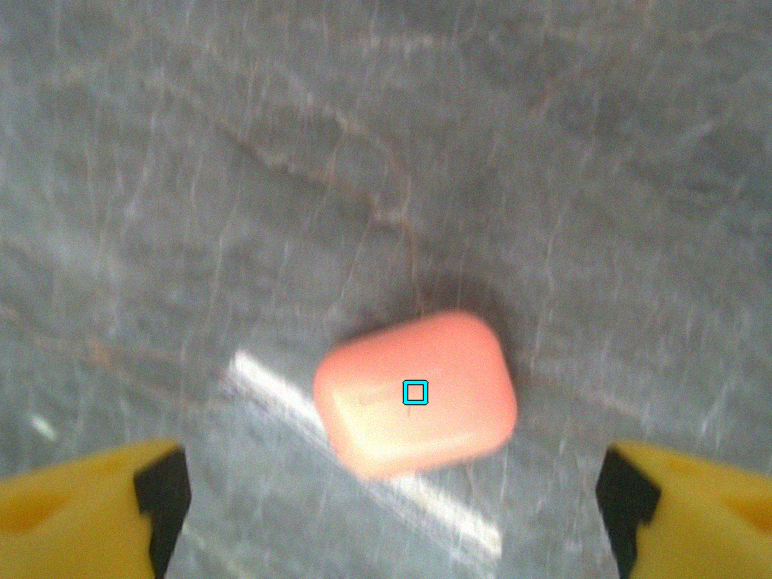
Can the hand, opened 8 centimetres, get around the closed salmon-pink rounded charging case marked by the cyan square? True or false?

True

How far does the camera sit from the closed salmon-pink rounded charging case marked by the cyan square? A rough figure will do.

14 centimetres

